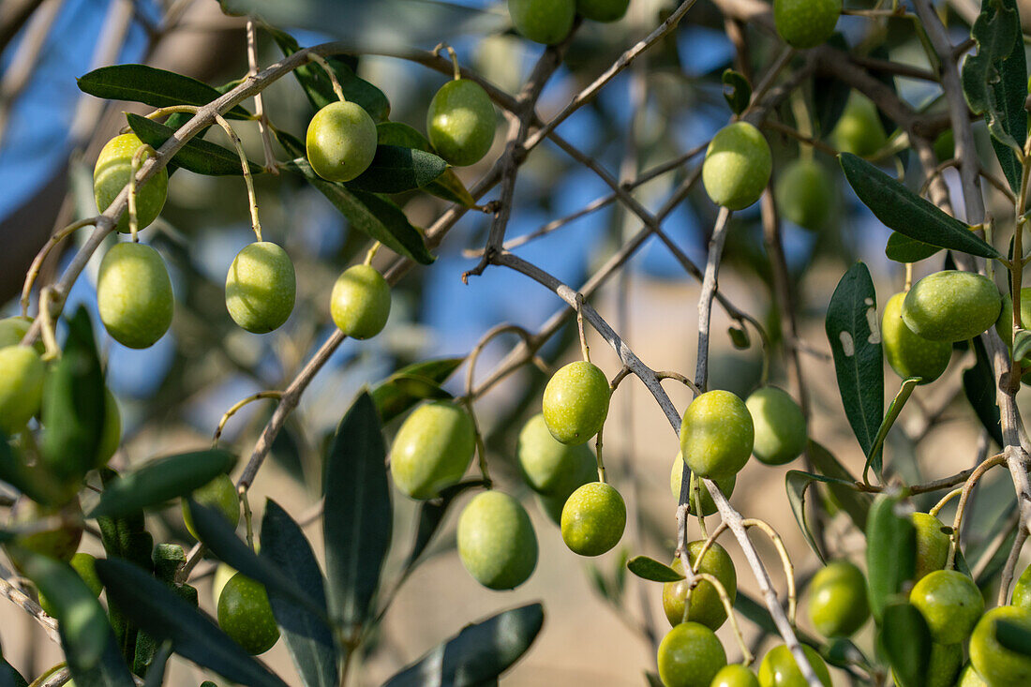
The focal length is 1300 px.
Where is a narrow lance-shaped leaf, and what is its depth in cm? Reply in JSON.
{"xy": [857, 352], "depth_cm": 32.1}
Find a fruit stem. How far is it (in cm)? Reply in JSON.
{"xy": [246, 173], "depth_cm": 28.4}
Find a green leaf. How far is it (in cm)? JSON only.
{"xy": [356, 513], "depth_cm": 28.4}
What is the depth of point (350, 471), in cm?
28.4
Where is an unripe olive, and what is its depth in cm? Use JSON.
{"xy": [134, 295], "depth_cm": 25.5}
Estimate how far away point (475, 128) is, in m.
0.327
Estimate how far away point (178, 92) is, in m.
0.314
